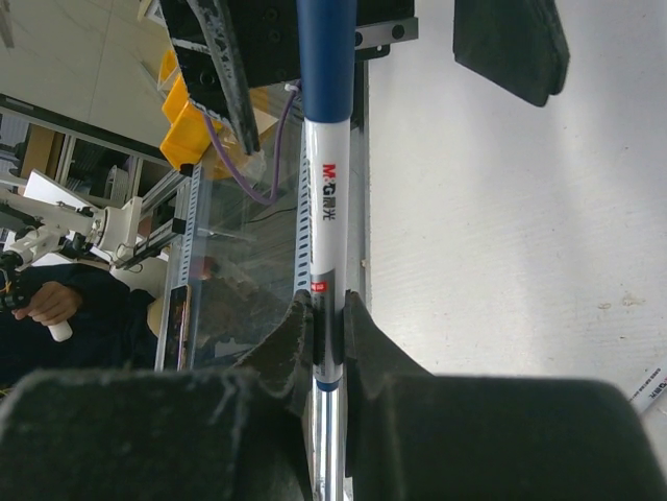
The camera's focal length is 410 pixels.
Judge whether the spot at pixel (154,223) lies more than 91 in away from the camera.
no

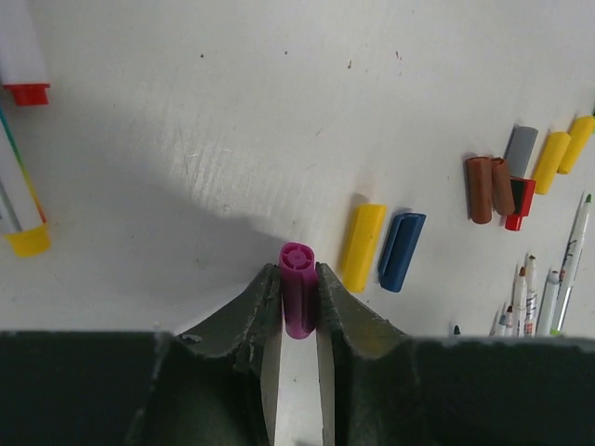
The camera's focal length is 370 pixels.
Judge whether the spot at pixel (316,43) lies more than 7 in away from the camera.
no

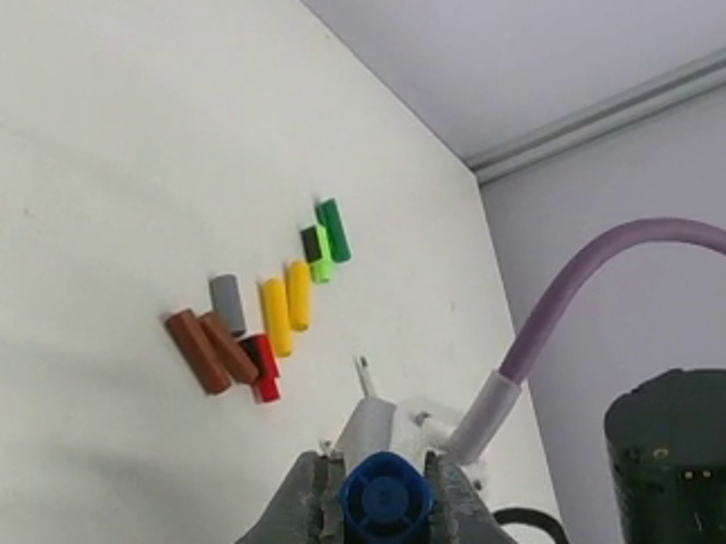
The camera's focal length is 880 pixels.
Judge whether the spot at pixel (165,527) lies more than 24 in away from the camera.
no

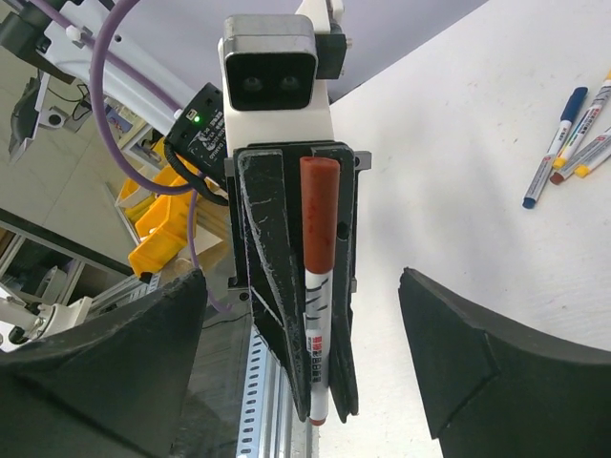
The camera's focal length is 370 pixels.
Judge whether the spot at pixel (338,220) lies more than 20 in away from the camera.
no

